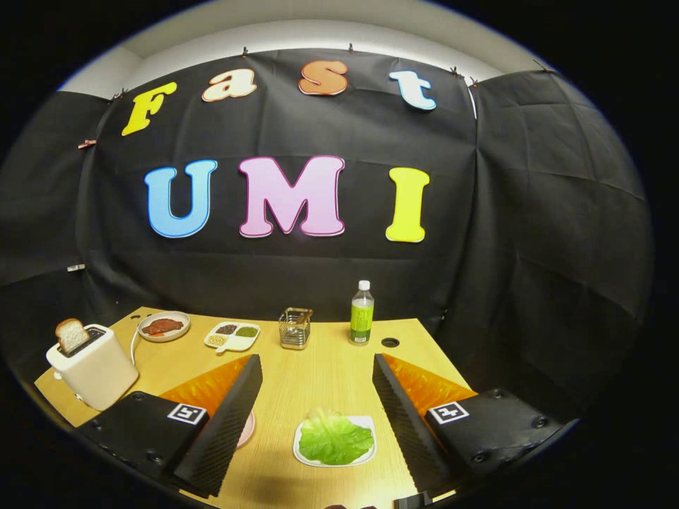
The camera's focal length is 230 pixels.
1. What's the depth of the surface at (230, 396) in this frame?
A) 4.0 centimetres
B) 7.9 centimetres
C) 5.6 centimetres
B
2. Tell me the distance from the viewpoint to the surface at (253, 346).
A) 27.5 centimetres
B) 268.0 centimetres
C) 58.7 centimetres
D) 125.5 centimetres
C
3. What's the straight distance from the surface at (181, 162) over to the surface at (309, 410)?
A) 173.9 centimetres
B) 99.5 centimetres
B
